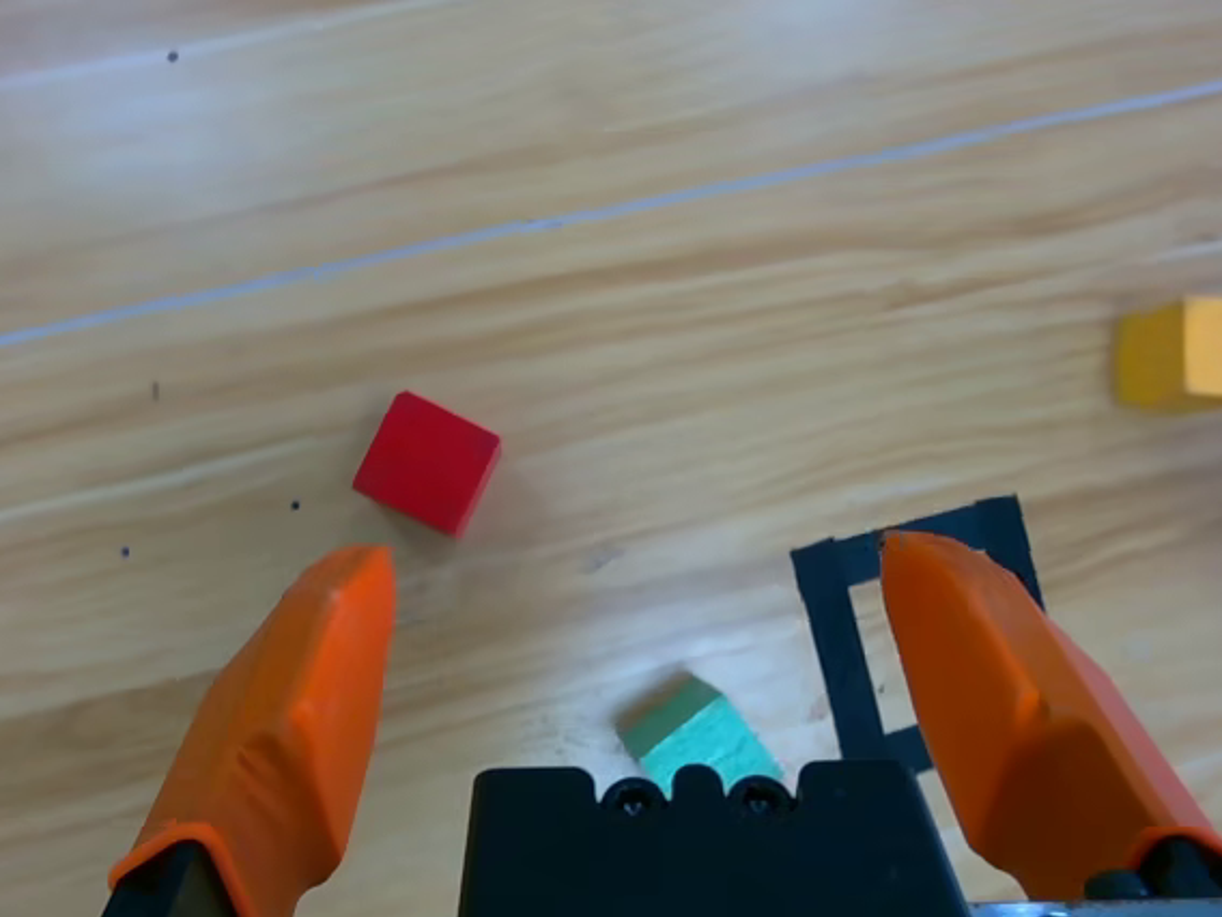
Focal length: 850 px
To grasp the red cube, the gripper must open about 4.1 centimetres.
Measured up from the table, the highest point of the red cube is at 4.0 centimetres.
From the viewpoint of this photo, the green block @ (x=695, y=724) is 30.0 centimetres away.
